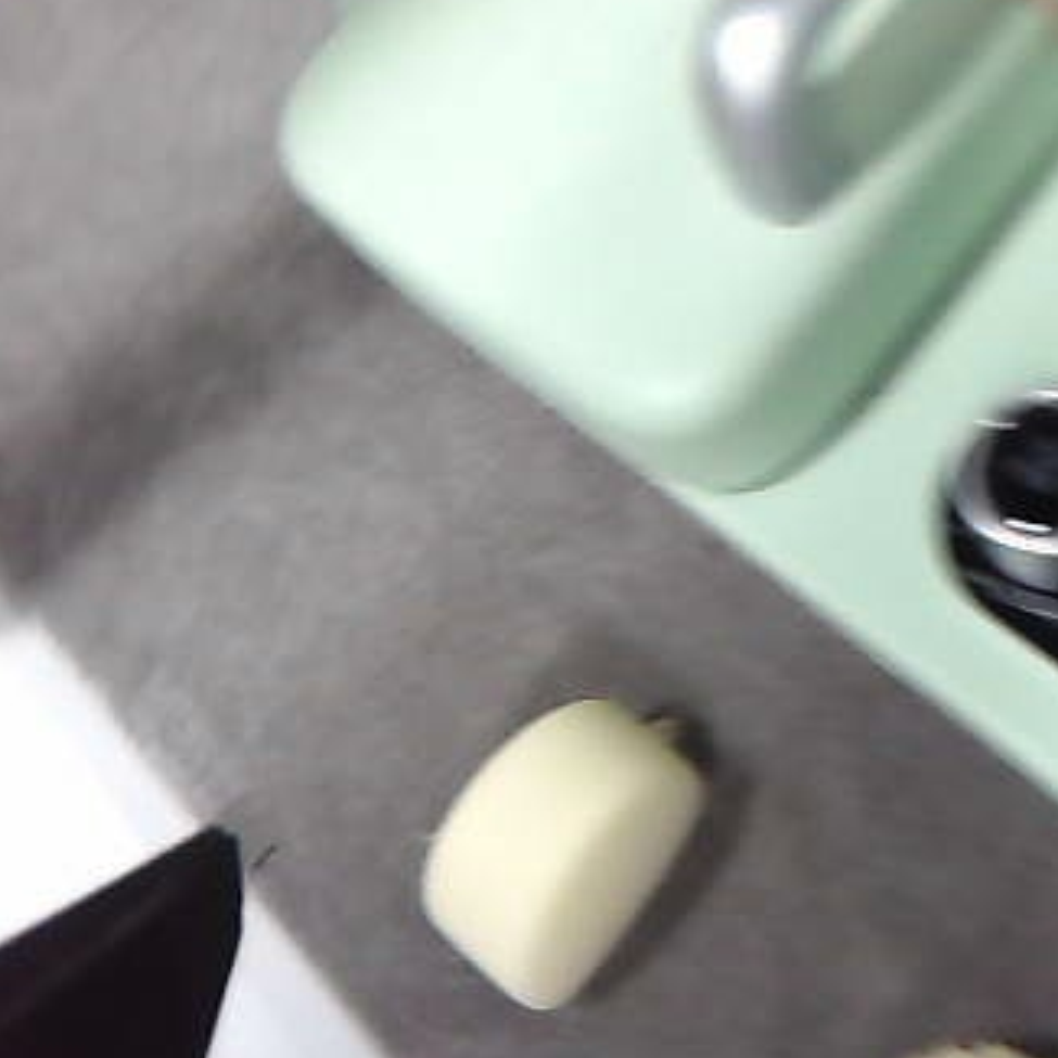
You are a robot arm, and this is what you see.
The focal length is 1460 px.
Estimate the smooth oblong bun's real width, not how big it looks in the image. Tell me briefly. Answer: Best guess: 6.4 cm.
From the camera, how far is the smooth oblong bun? Tell me briefly. Answer: Depth: 30.5 cm.
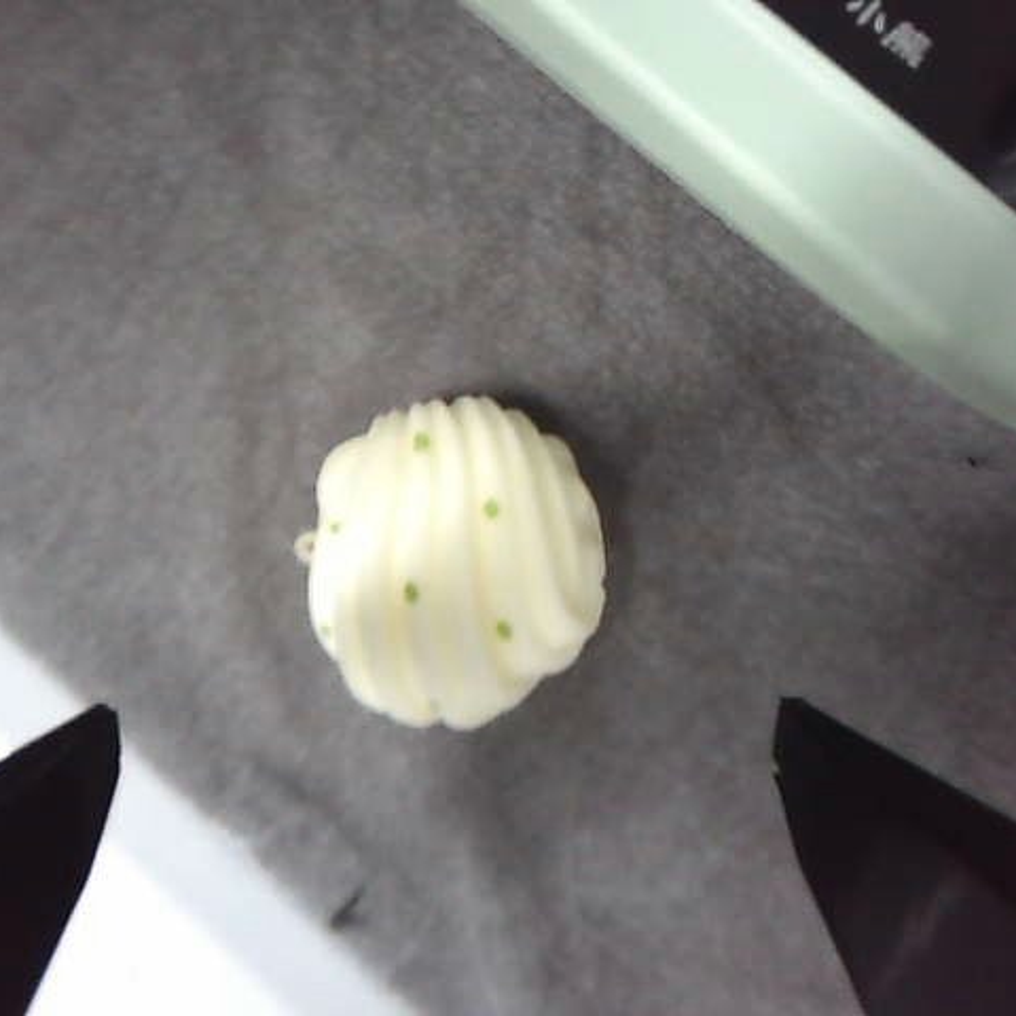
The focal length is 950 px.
Estimate the ridged bun's real width, not how big it looks in the image. Tell me briefly. Answer: Best guess: 5.4 cm.
From the camera, how far is the grey table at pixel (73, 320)? Tell me briefly. Answer: Depth: 19.5 cm.
